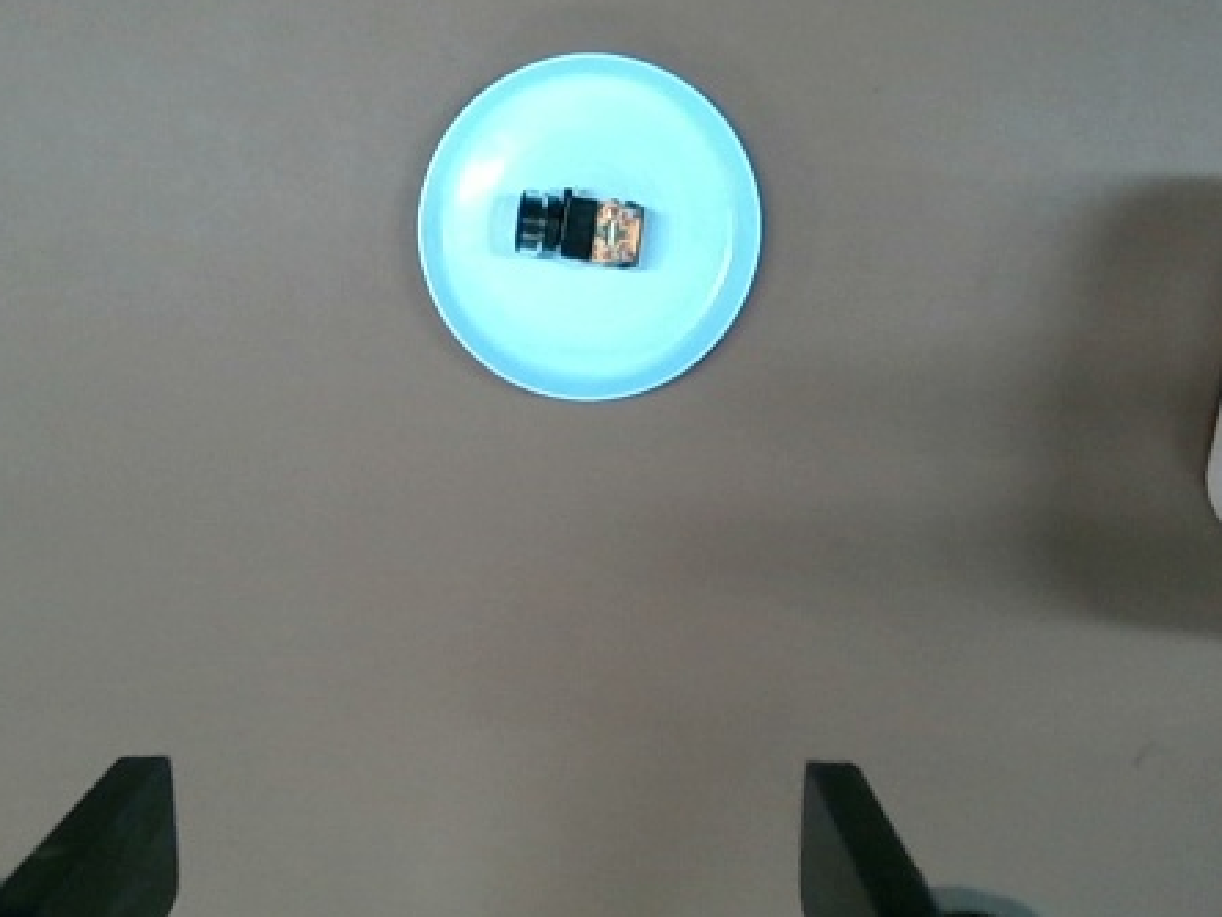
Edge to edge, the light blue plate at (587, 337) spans 18.7 cm.
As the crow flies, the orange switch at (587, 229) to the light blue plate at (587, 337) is 6.6 cm.
